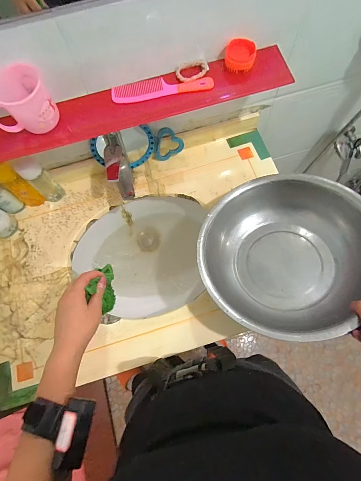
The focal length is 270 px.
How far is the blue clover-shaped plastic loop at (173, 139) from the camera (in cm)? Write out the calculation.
Edge pixels: (166, 127), (166, 160)
Real size ≈ 9.0 cm
Size in the image = 160 - 127 = 33 px
Depth = focal length * real size / size in the image = 270 * 9.0 / 33 = 73.6 cm
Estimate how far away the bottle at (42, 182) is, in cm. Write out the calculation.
Edge pixels: (18, 160), (60, 199)
Real size ≈ 14.6 cm
Size in the image = sqrt((60 - 18)^2 + (199 - 160)^2) = 57 px
Depth = focal length * real size / size in the image = 270 * 14.6 / 57 = 69.2 cm
